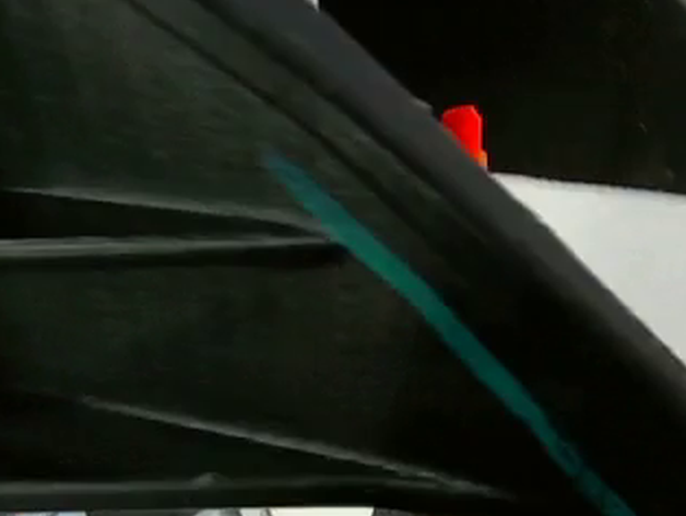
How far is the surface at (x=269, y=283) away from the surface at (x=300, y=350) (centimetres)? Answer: approximately 0.6 centimetres
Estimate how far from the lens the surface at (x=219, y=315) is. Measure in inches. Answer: approximately 2.7 inches
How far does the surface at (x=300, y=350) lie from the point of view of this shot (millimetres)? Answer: approximately 67 millimetres
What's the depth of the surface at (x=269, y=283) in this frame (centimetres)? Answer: approximately 6.5 centimetres
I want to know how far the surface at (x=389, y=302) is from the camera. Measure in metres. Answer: approximately 0.061 metres
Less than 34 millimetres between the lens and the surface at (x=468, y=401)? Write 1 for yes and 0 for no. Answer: 0
